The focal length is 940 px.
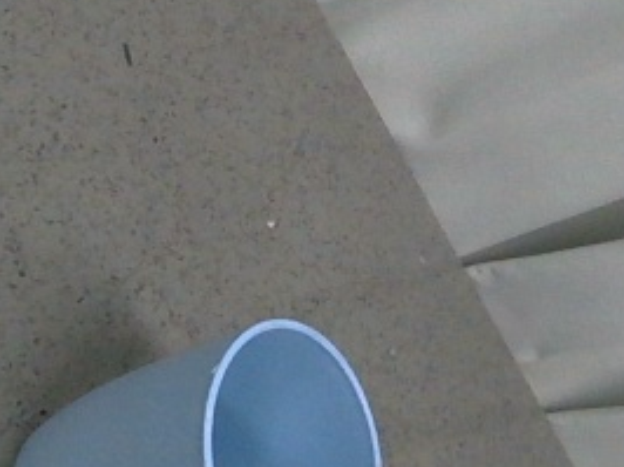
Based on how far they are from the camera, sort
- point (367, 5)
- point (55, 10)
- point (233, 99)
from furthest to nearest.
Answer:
point (367, 5), point (233, 99), point (55, 10)

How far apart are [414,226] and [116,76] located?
0.242m

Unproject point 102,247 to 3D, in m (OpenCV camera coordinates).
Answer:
(-0.084, 0.005, 0.368)

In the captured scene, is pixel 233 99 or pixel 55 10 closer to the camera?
pixel 55 10

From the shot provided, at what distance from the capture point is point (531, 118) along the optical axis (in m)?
0.555

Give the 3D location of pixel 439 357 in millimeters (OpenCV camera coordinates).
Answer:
(75, 74, 566)

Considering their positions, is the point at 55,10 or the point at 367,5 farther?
the point at 367,5

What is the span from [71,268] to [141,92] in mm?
100

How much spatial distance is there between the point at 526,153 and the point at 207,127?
215 mm

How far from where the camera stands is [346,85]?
0.567m

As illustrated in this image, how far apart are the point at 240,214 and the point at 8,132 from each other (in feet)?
0.432

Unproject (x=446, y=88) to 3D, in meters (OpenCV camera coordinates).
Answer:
(0.081, -0.089, 0.572)

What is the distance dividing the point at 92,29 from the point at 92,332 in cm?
13.6

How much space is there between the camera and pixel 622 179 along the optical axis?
551mm

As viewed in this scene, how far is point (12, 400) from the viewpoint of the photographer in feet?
1.038

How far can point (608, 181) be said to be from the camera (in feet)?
1.820

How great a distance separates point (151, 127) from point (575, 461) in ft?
1.388

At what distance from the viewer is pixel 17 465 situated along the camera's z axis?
30.4 centimetres

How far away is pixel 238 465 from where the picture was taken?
1.051ft

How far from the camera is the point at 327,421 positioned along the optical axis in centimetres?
30.4

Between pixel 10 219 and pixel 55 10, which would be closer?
pixel 10 219

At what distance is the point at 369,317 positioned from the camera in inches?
20.29

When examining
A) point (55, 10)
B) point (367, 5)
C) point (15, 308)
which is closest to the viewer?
point (15, 308)
